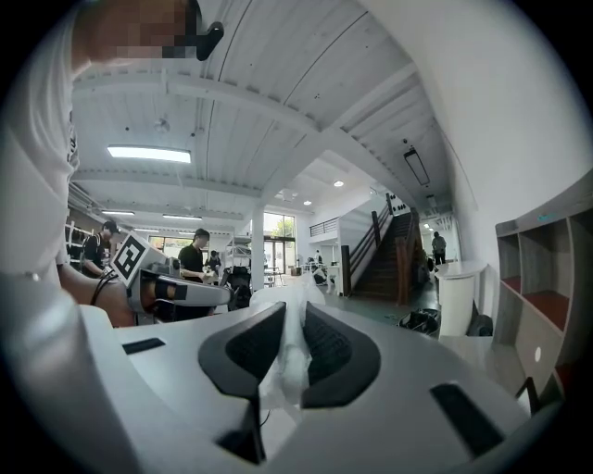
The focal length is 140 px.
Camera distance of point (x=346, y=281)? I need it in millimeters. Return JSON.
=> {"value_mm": 3273}
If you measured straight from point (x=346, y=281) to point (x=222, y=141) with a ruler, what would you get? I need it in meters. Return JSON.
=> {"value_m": 3.783}
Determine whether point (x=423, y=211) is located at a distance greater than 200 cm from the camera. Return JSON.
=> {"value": true}
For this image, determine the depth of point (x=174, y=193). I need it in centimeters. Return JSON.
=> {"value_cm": 278.2}
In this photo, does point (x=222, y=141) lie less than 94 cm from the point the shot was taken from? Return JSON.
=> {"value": false}
